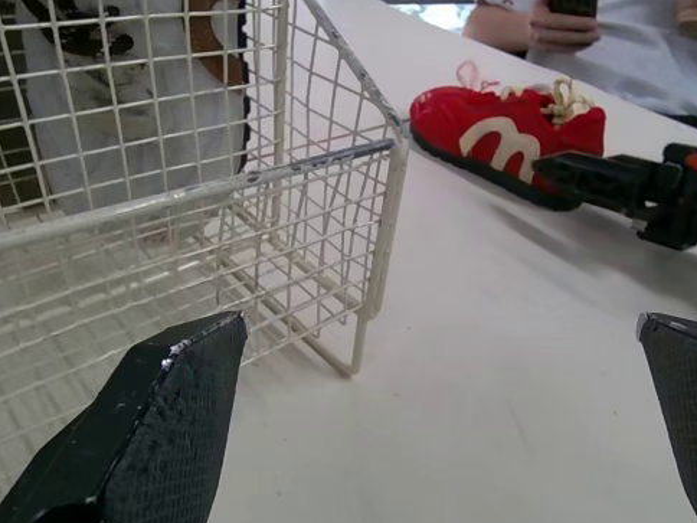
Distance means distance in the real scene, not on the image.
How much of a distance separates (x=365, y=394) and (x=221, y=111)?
12.6 cm

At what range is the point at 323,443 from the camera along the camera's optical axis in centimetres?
20.4

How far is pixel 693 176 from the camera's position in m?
0.298

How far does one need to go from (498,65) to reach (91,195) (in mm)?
534

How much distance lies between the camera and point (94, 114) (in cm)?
22.0

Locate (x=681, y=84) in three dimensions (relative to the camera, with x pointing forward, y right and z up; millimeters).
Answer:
(879, 536, 286)

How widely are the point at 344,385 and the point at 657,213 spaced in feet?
0.709

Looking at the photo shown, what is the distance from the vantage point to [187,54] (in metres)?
0.211

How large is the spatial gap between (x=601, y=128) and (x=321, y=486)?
0.994 feet

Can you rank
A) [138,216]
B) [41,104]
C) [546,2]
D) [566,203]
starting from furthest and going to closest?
[546,2] → [566,203] → [41,104] → [138,216]

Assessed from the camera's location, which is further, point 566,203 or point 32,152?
point 566,203

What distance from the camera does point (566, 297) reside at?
29.1 cm

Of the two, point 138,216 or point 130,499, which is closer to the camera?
point 130,499

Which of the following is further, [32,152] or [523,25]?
[523,25]

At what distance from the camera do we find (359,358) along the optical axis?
9.13 inches

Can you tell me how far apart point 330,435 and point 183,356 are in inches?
5.60

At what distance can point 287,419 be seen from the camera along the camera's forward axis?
21.1 cm

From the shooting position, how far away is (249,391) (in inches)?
8.71

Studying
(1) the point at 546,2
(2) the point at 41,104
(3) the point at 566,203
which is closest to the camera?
(2) the point at 41,104

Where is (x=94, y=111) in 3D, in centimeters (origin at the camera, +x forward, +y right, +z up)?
(21.4, -9.2, 5.4)

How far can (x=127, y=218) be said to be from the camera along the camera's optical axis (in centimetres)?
15.6

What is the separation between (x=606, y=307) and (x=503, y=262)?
6.1 cm

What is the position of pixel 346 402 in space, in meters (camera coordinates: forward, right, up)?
(0.220, -0.001, -0.055)
